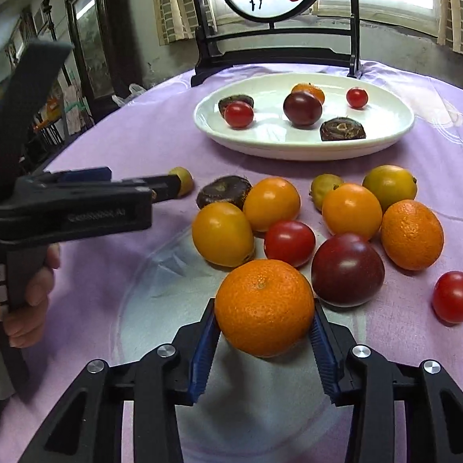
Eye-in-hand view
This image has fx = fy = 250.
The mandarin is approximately 0.043 meters in width.
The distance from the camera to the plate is 0.170 meters.
